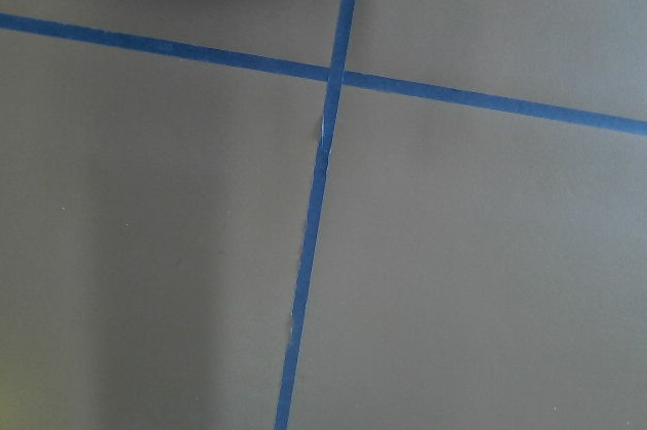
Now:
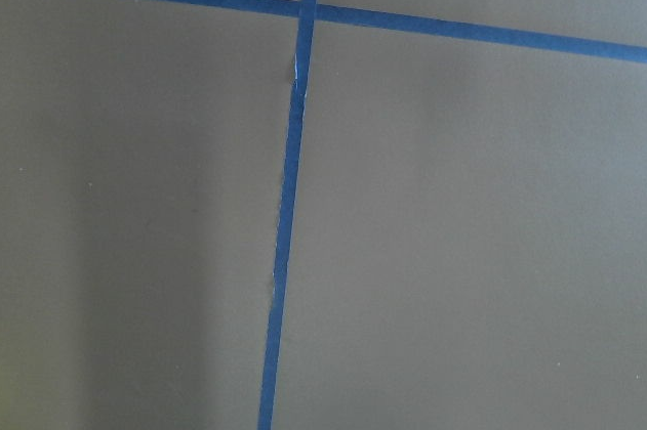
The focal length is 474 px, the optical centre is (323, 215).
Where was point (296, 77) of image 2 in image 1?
[323, 135]
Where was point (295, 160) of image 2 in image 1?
[318, 210]
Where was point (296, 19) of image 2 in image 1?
[325, 84]
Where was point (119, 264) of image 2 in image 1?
[149, 299]
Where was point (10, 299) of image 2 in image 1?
[44, 328]
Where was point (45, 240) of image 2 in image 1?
[81, 274]
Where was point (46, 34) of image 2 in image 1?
[96, 87]
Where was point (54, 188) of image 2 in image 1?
[93, 227]
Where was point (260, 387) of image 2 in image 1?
[274, 421]
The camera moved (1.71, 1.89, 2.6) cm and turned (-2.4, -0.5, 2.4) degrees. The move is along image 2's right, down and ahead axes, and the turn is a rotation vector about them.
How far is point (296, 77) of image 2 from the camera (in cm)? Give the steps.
Same point in image 1: (323, 135)
Lens distortion: small
Without the rotation = (323, 135) rotated by (2.4, 0.5, -2.4) degrees = (323, 114)
Disparity in y = 114 − 77 = 37 px
Pixels from centre = 114 − 215 = -101 px
Depth = (focal length × move down − pixels from centre × move ahead) ÷ disparity = (474 × 1.89 − (-101) × 2.6) ÷ 37 = (895.86 − (-262.6)) ÷ 37 = 1158.46 ÷ 37 = 31.3 cm
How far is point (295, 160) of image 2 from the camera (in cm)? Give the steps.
Same point in image 1: (318, 210)
Lens distortion: small
Without the rotation = (318, 210) rotated by (2.4, 0.5, -2.4) degrees = (322, 190)
Disparity in y = 190 − 160 = 30 px
Pixels from centre = 190 − 215 = -25 px
Depth = (focal length × move down − pixels from centre × move ahead) ÷ disparity = (474 × 1.89 − (-25) × 2.6) ÷ 30 = (895.86 − (-65)) ÷ 30 = 960.86 ÷ 30 = 32.0 cm
